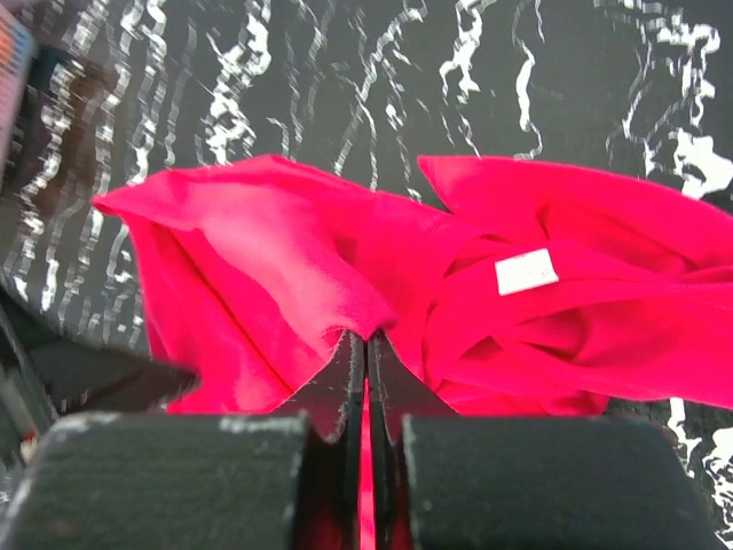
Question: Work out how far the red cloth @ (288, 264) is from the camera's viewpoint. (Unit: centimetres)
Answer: About 19.7 centimetres

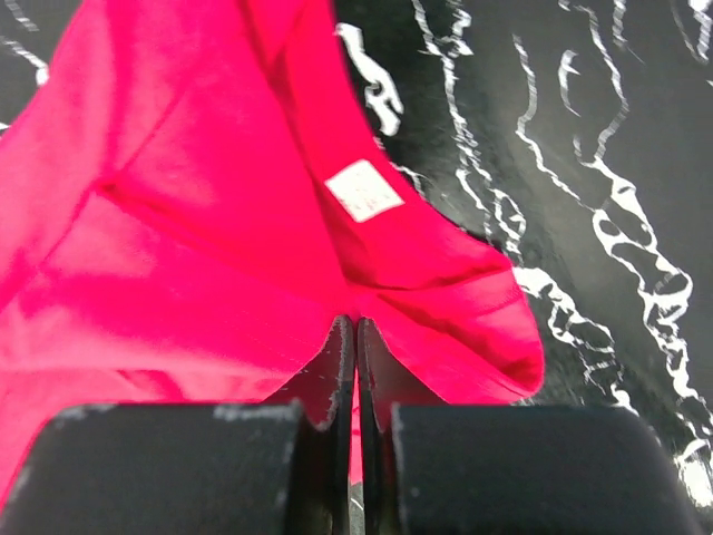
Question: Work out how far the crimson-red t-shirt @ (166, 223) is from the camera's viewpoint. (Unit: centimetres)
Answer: About 20.9 centimetres

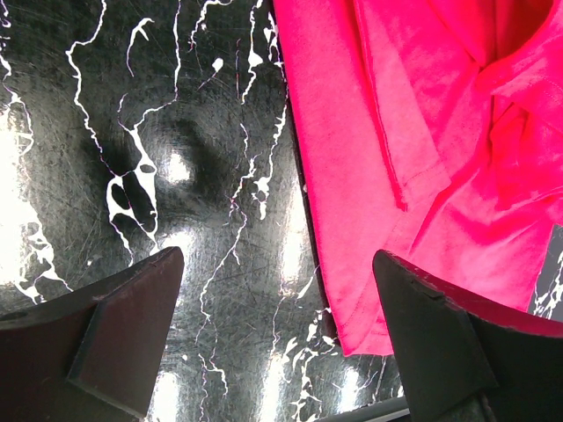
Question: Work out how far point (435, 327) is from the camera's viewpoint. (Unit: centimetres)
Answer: About 9.2 centimetres

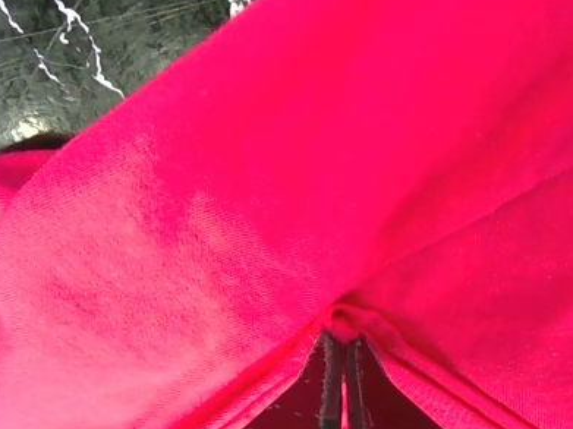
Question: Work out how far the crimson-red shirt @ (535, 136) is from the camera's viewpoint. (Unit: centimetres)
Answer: About 11.3 centimetres

